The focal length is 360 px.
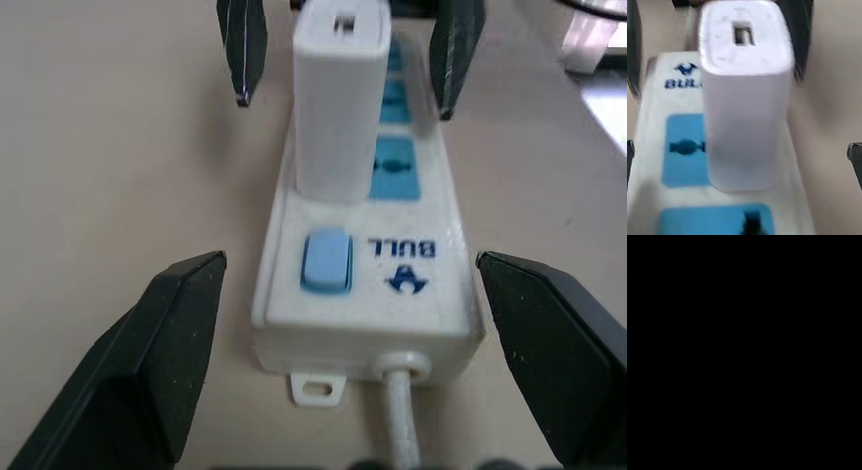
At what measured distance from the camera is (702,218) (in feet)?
0.339

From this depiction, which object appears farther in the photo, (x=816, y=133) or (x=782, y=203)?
(x=816, y=133)

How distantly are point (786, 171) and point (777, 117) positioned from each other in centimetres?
2.8

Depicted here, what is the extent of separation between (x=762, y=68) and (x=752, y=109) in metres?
0.012

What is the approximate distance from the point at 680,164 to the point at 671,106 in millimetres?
31

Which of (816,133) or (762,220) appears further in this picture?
(816,133)

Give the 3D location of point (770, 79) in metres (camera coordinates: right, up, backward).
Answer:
(0.006, 0.009, -0.090)

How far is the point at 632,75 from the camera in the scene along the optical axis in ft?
0.508

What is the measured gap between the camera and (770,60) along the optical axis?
91 millimetres

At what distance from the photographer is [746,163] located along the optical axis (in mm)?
106

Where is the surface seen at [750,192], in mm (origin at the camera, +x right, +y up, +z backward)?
(2, -23, -111)

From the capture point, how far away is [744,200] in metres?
0.109

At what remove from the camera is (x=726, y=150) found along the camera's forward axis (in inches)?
4.06

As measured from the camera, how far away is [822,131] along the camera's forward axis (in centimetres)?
16.1

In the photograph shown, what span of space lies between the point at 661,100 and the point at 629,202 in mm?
49

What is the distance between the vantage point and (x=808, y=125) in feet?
0.537

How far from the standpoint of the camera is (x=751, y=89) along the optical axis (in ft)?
0.297

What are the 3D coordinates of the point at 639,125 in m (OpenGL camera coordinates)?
(-0.040, -0.003, -0.132)

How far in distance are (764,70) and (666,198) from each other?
50mm

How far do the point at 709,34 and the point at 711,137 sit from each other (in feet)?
0.094

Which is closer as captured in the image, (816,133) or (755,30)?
(755,30)
